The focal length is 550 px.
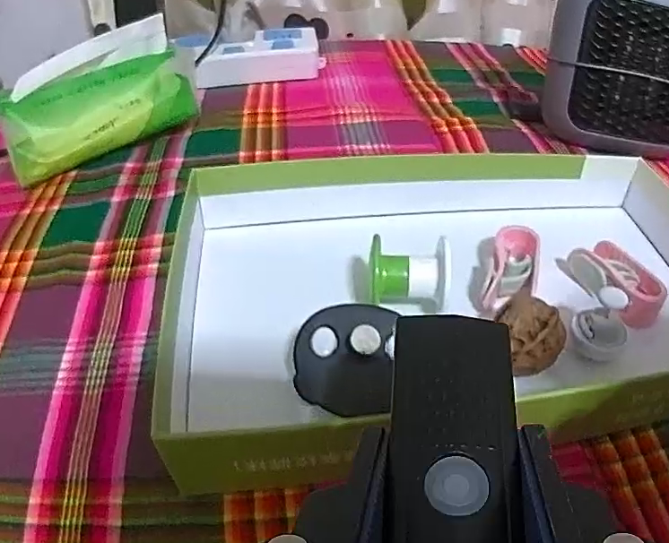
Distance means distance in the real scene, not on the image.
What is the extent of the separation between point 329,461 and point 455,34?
0.512 metres

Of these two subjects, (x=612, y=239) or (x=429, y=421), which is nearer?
(x=429, y=421)

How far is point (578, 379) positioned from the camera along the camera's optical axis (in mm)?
199

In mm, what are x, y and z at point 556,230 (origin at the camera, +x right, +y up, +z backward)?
(116, 22, -274)

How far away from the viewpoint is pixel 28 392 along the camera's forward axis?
20.2 centimetres

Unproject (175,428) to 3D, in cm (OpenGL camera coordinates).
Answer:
(-5.3, -4.9, -16.9)

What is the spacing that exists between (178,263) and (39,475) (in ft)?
0.322

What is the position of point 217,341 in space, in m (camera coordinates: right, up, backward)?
(-0.048, -0.028, -0.219)

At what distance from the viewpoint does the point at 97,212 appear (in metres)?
0.294

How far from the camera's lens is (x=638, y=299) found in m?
0.212

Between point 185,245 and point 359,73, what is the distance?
291mm

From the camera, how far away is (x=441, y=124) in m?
0.370

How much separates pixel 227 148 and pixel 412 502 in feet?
0.947

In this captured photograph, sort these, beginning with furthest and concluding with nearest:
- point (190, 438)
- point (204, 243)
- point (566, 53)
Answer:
point (566, 53), point (204, 243), point (190, 438)

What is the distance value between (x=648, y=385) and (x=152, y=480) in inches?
6.78

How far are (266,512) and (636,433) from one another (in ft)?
0.452

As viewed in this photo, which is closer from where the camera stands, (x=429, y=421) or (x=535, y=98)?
(x=429, y=421)

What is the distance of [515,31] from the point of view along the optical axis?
558 mm

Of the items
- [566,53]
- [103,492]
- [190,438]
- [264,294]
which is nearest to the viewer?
[190,438]

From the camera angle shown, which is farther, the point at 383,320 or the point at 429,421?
the point at 383,320

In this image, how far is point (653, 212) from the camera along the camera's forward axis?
0.862 feet

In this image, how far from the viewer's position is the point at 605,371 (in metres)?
0.202

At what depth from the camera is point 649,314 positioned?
21.5 centimetres
